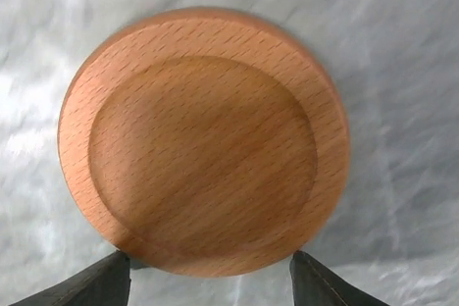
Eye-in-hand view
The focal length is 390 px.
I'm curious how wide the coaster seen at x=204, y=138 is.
about 3.4 in
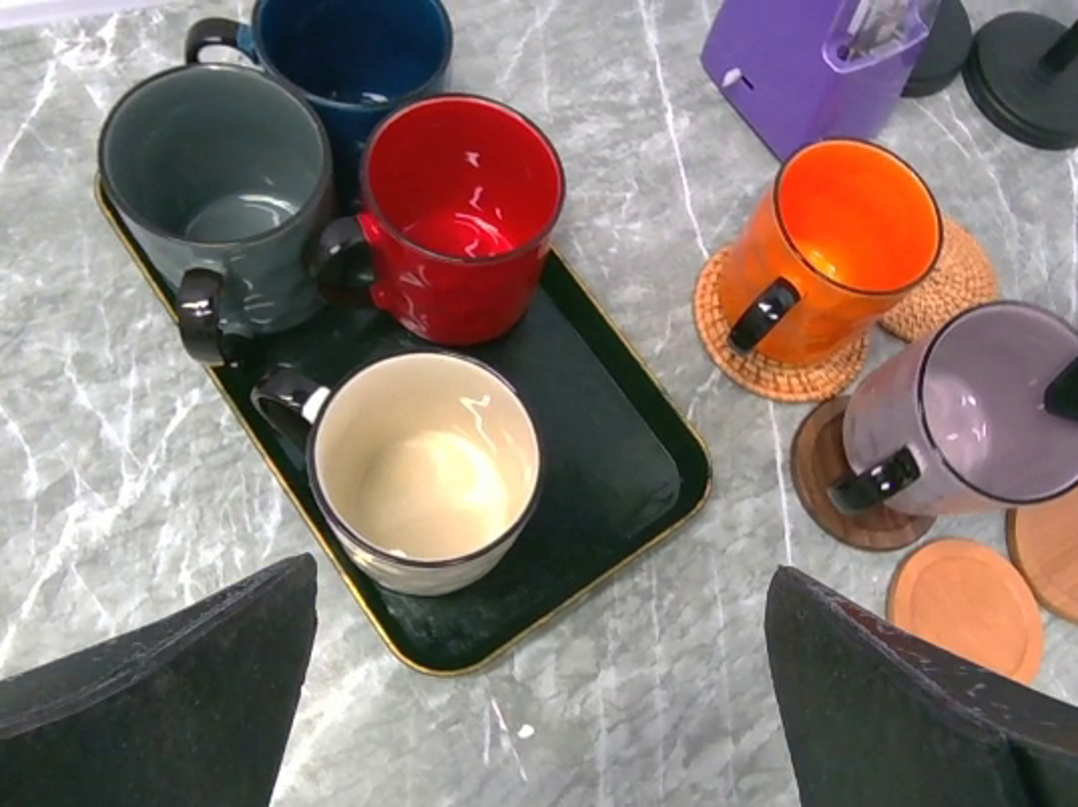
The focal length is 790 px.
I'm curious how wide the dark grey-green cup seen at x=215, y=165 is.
about 3.3 in
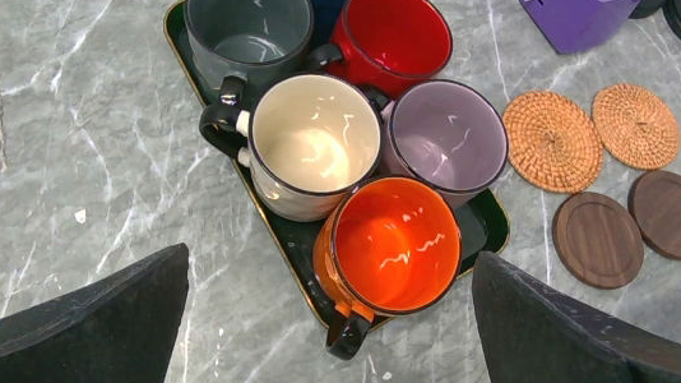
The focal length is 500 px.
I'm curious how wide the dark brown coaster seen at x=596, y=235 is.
about 3.5 in
